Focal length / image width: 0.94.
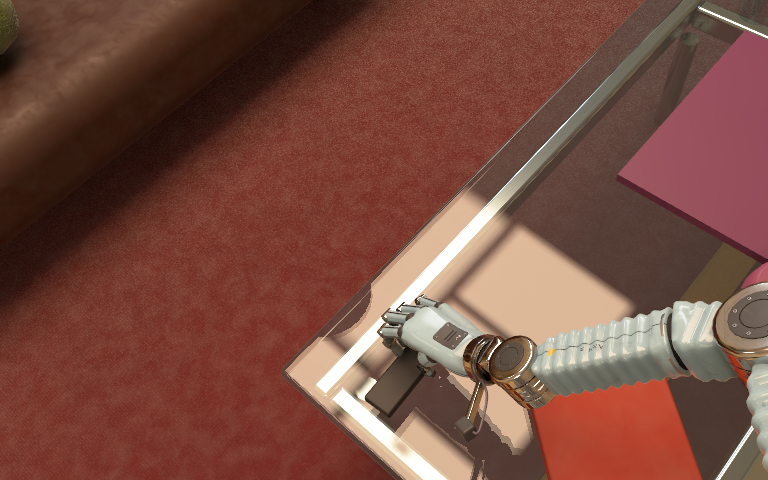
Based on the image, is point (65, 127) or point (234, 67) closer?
point (65, 127)

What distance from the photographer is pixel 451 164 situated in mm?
1873

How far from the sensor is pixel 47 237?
6.199ft

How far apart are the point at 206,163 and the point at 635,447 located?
1.362 m

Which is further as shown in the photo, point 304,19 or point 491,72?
point 304,19

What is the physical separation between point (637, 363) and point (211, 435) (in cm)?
106.4

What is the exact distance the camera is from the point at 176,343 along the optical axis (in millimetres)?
1687

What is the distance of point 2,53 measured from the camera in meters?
1.570

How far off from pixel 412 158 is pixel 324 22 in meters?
0.603

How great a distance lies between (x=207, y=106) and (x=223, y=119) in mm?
76

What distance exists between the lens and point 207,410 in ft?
5.224

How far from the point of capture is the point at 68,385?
166.0cm

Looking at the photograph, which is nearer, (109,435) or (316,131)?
(109,435)

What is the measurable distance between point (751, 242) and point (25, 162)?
1.420 meters

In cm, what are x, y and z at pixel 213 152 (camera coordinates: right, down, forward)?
(-46.7, -24.0, 198.1)

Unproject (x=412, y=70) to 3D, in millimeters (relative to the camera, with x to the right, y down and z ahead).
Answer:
(81, -483, 2062)

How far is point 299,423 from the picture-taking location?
61.21 inches

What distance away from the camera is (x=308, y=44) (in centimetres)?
216.3

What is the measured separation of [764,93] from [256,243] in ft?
3.803

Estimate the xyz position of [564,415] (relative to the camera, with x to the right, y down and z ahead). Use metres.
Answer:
(0.259, 0.252, 1.038)

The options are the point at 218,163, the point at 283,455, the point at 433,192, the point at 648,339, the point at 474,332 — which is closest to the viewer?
the point at 648,339

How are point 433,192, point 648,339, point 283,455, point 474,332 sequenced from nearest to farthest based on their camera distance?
point 648,339, point 474,332, point 283,455, point 433,192

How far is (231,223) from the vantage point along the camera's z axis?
6.069ft
